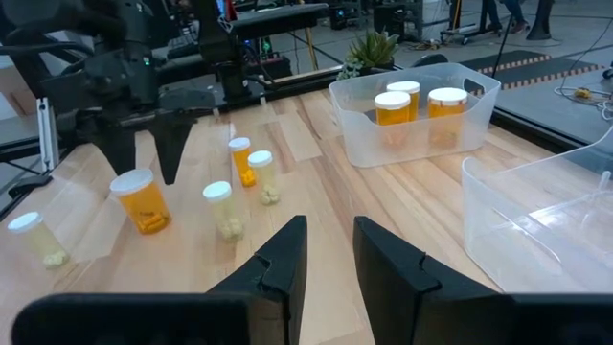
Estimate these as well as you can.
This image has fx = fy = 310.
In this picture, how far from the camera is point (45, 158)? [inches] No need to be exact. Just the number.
23
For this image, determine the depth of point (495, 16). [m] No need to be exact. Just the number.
4.04
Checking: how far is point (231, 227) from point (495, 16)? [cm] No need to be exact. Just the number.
501
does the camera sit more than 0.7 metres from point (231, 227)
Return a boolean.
False
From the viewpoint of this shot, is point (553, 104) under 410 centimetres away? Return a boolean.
True
